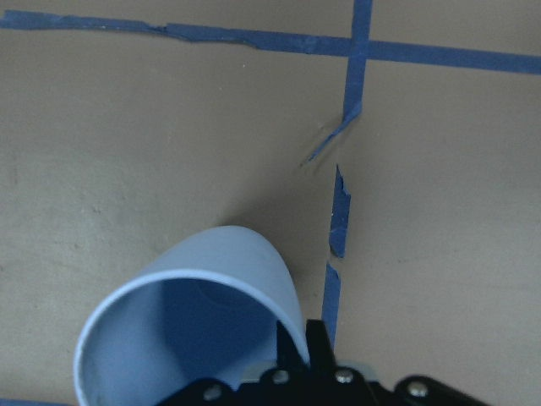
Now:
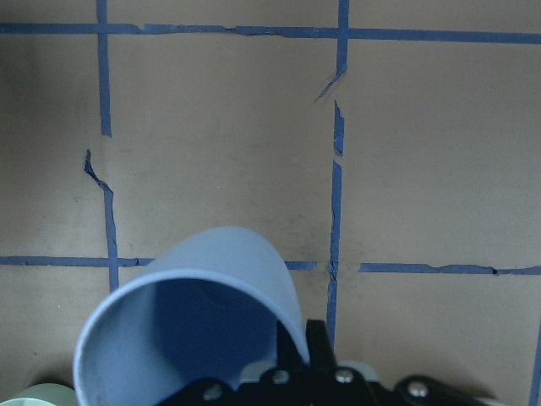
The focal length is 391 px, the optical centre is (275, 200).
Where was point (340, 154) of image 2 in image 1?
[339, 254]
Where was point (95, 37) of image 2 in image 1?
out of view
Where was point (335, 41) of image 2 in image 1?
[344, 61]
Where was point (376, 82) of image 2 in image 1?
[411, 138]
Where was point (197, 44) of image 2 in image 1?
[98, 52]
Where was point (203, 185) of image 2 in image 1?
[105, 291]
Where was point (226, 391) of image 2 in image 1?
on the gripper
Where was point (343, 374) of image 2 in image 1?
on the gripper
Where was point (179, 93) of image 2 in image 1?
[66, 135]
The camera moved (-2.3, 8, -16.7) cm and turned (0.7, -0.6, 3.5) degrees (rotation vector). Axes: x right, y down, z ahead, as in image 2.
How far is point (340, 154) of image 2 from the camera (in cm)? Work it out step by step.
In image 1: (339, 254)
Lens distortion: small
Without the rotation = (339, 254) rotated by (-0.7, 0.6, -3.5) degrees = (347, 255)
Disparity in y = 255 - 154 = 101 px
Pixels from centre = 255 - 200 = 55 px
Depth = (focal length * move down - pixels from centre * move ahead) / disparity = (391 * 8 - 55 * (-16.7)) / 101 = (3128 - (-918.5)) / 101 = 4046.5 / 101 = 40.1 cm
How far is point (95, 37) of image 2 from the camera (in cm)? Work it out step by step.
In image 1: out of view, so can't triangulate
Estimated depth ≈ 38.3 cm
